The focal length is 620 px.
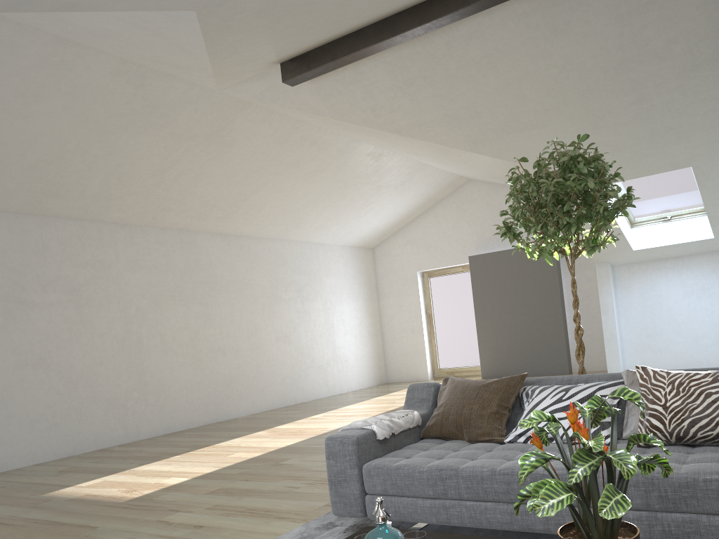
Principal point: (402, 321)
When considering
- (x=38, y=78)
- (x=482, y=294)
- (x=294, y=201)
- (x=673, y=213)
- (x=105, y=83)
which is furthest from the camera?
(x=482, y=294)

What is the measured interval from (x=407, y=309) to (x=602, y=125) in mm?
6568

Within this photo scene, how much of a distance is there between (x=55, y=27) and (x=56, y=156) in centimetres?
196

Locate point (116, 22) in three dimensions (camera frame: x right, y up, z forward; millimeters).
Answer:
(-1818, 1899, 3956)

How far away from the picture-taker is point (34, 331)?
6.93 m

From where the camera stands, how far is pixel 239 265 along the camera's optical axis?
9.63 m

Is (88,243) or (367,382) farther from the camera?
(367,382)

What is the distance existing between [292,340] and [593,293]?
16.8 ft

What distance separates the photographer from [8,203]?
6.67 meters

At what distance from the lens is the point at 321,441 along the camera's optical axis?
247 inches

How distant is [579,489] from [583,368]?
2.28 meters

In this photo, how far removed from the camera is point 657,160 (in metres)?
6.87

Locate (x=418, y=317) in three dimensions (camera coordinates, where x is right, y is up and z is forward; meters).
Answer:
(0.31, 0.07, 12.29)

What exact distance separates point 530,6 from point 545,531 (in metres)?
4.31

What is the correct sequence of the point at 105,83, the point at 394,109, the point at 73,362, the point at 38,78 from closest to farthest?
the point at 38,78 < the point at 105,83 < the point at 394,109 < the point at 73,362

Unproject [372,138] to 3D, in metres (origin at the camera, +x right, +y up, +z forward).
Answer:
(-0.38, 2.32, 7.91)

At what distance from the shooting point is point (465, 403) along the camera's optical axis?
10.7ft

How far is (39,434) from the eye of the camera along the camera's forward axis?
6863mm

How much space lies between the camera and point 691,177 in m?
7.77

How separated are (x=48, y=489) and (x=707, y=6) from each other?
264 inches

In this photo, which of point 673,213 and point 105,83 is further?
point 673,213

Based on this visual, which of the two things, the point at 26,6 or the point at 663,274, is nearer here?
the point at 26,6

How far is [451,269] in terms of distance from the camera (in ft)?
39.6
